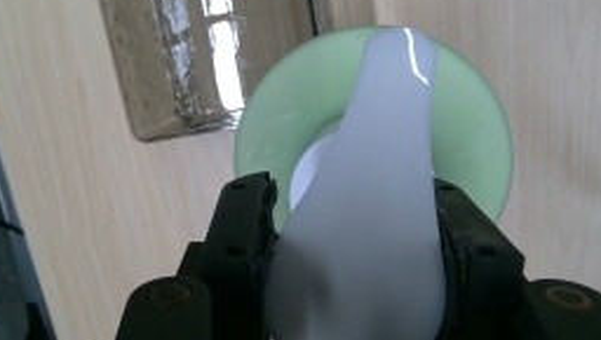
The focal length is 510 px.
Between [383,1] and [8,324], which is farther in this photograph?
[8,324]

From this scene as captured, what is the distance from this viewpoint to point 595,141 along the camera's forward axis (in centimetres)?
39.3

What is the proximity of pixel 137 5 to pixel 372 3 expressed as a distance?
190mm

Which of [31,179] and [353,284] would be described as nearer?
[353,284]

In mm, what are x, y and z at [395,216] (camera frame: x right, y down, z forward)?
(17, 8, 90)

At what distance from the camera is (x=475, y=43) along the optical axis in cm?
39.3

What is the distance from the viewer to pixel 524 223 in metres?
0.422

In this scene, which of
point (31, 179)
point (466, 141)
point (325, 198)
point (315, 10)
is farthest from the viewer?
point (31, 179)

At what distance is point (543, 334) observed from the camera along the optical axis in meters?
0.064

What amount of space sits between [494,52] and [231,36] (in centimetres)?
21.0

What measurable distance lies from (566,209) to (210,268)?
40.5 centimetres

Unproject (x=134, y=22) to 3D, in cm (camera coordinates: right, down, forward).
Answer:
(-13.2, -11.8, 41.0)

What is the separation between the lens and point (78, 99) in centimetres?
48.3

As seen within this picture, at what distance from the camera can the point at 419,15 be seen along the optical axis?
39.6 centimetres

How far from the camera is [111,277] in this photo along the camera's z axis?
53.6 centimetres

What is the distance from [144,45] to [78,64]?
9.3 cm

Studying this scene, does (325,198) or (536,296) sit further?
(325,198)

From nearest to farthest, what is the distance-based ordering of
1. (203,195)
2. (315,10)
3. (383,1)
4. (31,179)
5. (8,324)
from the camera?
(315,10) < (383,1) < (203,195) < (31,179) < (8,324)

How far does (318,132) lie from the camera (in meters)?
0.163

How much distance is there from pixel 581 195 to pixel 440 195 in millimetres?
357

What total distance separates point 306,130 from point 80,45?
0.378m

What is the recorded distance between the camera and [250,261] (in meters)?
0.078

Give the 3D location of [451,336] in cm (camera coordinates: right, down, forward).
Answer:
(2.4, 2.7, 8.2)
